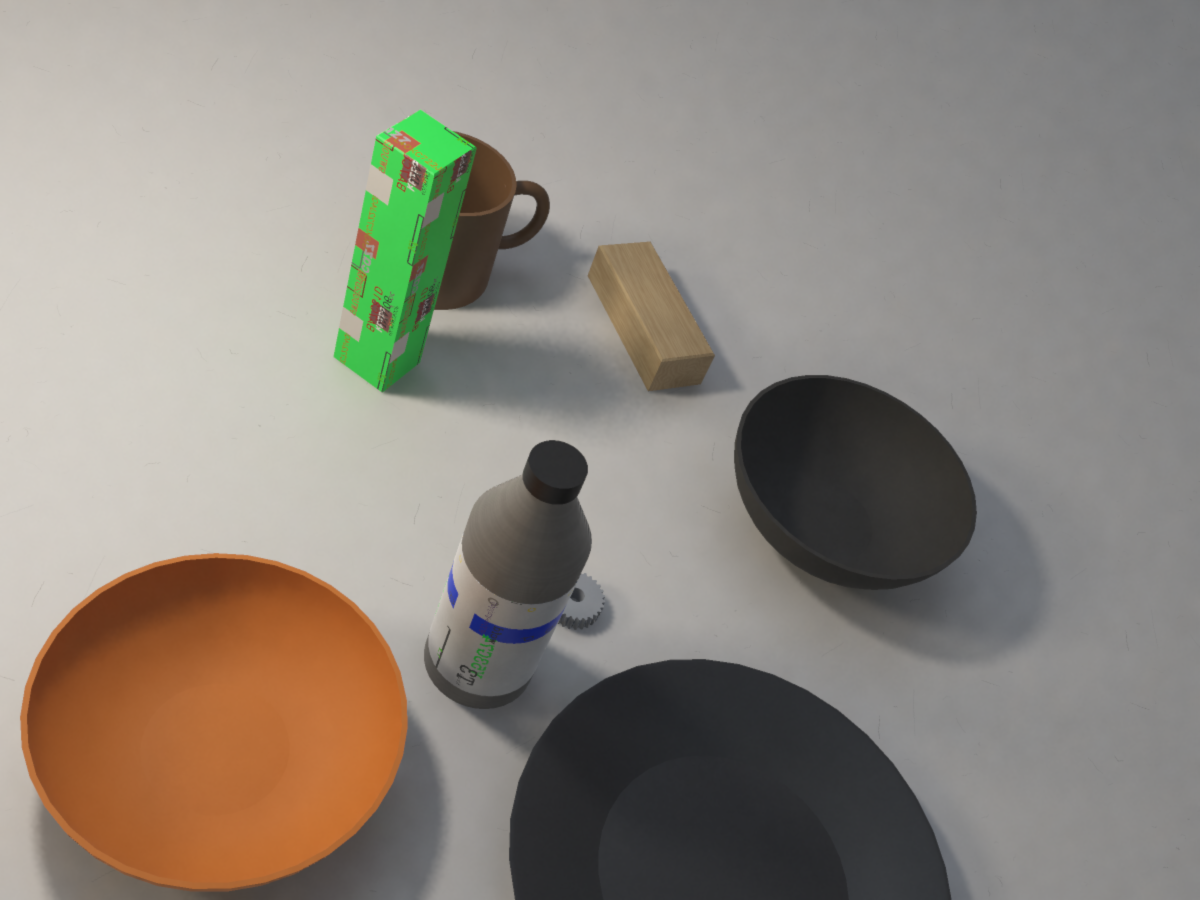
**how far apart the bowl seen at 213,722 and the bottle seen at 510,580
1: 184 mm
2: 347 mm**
1

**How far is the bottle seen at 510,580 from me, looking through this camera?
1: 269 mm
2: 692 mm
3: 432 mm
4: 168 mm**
2

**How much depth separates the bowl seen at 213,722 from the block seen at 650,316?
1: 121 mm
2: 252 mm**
2

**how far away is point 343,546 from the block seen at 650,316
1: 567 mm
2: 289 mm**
2

